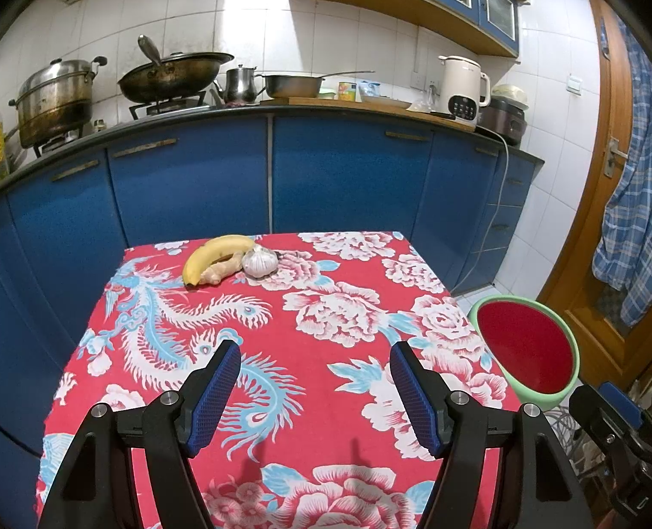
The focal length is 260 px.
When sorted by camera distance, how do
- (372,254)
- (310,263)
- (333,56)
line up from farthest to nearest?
(333,56)
(372,254)
(310,263)

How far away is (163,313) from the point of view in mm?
310

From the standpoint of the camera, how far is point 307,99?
1.594 feet

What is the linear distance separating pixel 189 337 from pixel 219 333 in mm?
39

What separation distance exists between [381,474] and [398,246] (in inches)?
16.07

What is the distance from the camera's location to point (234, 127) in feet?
1.616

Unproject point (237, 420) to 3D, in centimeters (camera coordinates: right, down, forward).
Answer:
(-8.2, 14.6, 20.7)

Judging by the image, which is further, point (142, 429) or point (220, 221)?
point (220, 221)

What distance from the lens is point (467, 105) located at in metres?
0.749

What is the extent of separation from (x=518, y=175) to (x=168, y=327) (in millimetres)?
1335

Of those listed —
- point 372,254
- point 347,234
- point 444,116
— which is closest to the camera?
point 372,254

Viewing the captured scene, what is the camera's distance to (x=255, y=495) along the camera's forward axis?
14.8 centimetres

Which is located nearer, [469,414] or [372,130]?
[469,414]

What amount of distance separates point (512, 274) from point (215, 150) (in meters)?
1.480

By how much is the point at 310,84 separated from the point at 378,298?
2.333 feet

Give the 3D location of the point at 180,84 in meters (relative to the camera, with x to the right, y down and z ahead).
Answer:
(-0.379, -0.486, 0.504)

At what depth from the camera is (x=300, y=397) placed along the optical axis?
0.237 m

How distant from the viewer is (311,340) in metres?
0.301

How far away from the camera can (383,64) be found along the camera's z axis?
93.3 cm

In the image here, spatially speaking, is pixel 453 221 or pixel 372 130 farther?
pixel 453 221

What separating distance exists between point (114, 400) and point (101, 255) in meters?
0.490

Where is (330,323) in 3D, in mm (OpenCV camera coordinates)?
(5, 74, 326)

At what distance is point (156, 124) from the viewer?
16.22 inches
